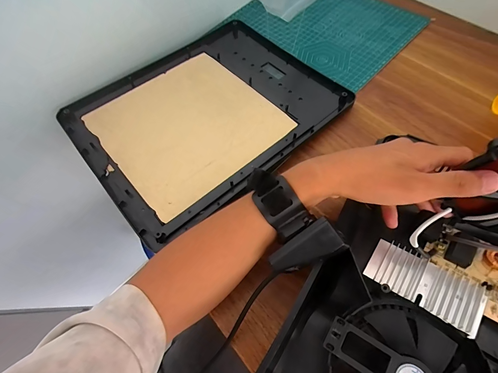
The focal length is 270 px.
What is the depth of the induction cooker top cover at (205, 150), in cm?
40.8
